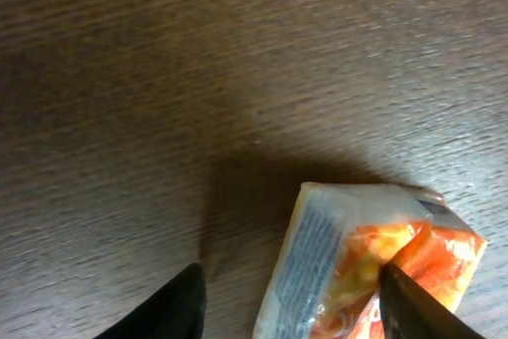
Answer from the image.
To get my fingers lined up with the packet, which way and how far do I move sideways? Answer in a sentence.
That's 18 millimetres right.

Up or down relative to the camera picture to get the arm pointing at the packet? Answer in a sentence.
Go up to aim at the packet.

